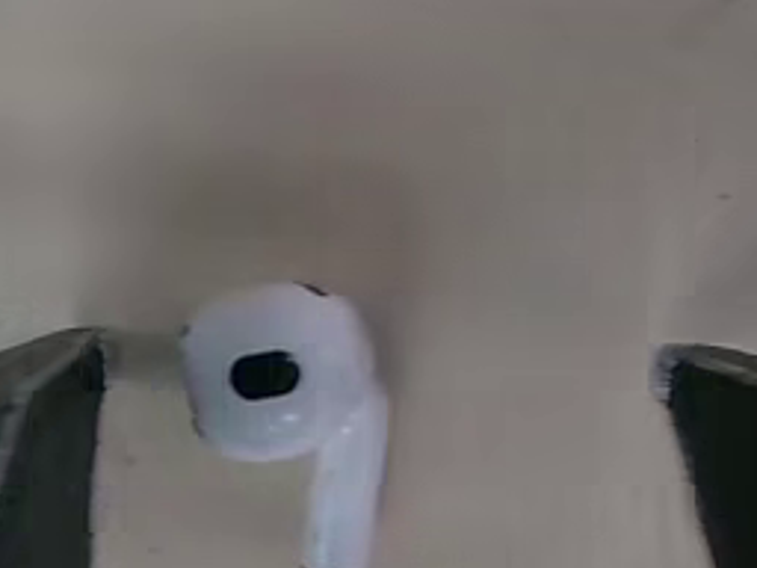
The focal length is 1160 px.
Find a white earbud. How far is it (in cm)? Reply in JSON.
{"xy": [279, 359], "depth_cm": 9.8}
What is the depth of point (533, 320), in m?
0.10
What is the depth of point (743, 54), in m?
0.10
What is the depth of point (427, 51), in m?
0.10
